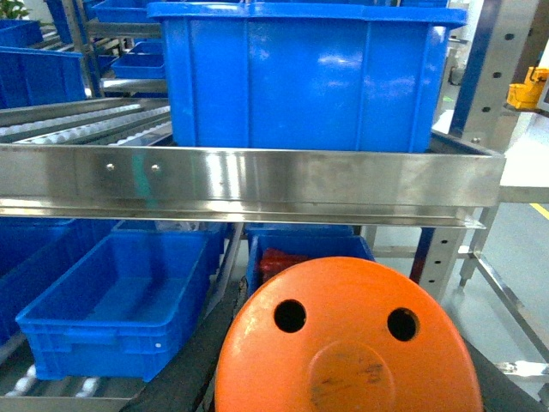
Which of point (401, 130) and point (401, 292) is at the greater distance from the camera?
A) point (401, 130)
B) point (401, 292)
A
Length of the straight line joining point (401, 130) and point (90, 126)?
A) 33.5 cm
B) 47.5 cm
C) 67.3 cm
C
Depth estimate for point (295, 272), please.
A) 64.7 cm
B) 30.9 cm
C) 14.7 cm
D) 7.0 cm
D
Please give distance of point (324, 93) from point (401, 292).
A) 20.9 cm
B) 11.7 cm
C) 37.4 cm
C
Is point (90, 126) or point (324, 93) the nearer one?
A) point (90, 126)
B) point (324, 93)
B
